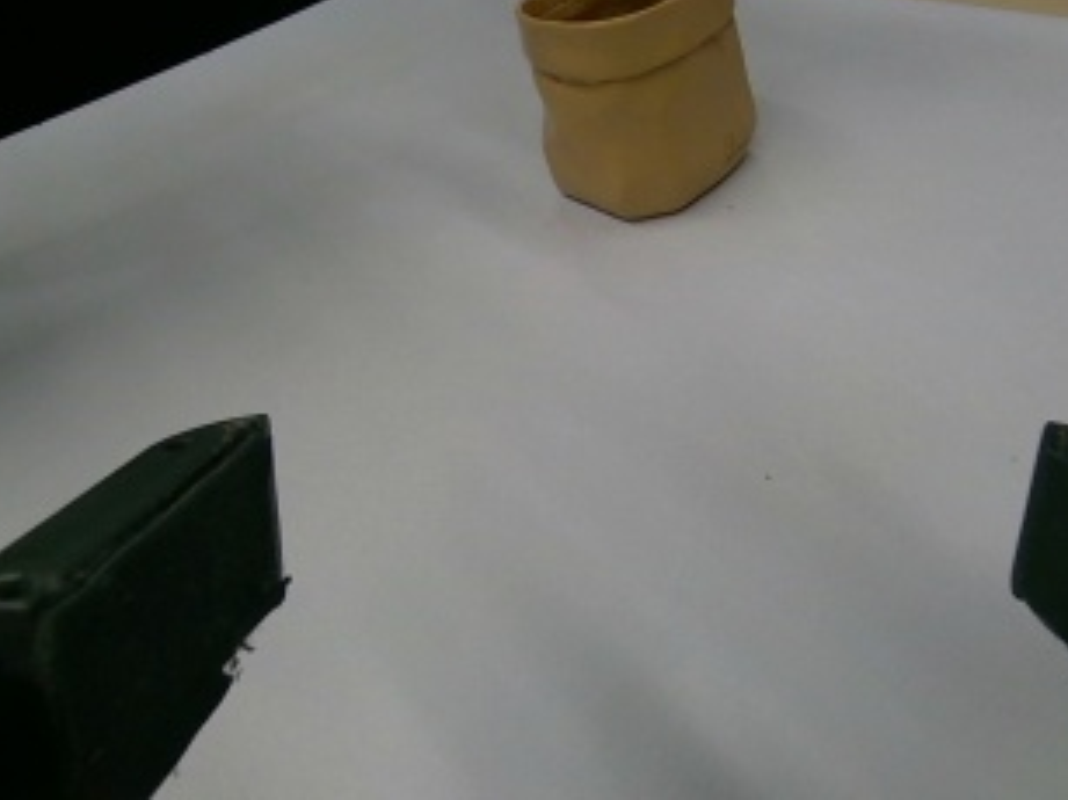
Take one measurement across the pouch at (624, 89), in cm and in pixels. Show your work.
Physical span ~ 7.6 cm
Edge pixels: (543, 105), (745, 67)
Span in pixels = sqrt((745 - 543)**2 + (105 - 67)**2) = 206 px
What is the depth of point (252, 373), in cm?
27.6
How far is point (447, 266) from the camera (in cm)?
29.8
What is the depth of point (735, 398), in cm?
22.3
